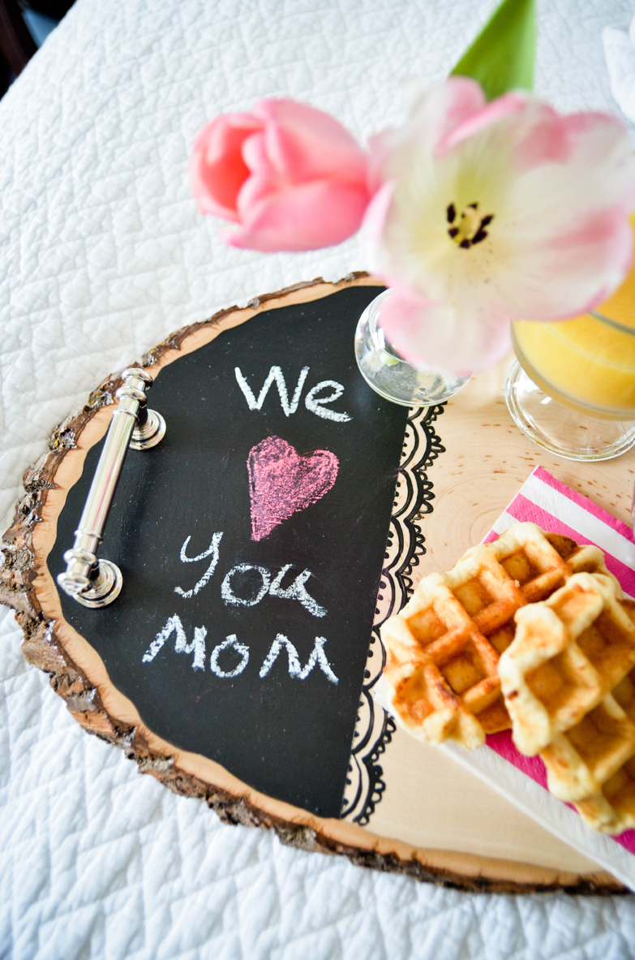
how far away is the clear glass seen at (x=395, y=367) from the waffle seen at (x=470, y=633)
13.6 centimetres.
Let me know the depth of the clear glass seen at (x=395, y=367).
34.9 centimetres.
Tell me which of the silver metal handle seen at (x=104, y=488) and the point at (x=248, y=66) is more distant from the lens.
The point at (x=248, y=66).
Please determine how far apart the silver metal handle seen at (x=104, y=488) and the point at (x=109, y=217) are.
22.1 centimetres.
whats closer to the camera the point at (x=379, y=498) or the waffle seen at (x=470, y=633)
The waffle seen at (x=470, y=633).
